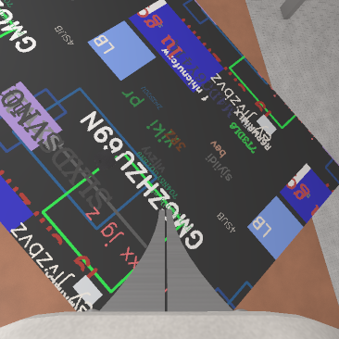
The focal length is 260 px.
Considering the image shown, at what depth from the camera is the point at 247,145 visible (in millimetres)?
394

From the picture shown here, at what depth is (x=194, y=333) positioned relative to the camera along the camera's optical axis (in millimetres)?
50

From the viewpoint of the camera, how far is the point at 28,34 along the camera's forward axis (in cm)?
35.1

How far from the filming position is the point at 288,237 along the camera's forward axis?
1.233 ft

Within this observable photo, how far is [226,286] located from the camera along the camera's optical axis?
1.110 ft

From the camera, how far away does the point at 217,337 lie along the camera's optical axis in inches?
1.94

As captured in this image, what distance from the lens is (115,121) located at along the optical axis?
13.88 inches

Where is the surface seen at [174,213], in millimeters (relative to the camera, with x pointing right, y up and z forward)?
(6, -58, 344)

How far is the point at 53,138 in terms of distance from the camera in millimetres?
328

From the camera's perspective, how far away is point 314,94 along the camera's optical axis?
141.1 centimetres
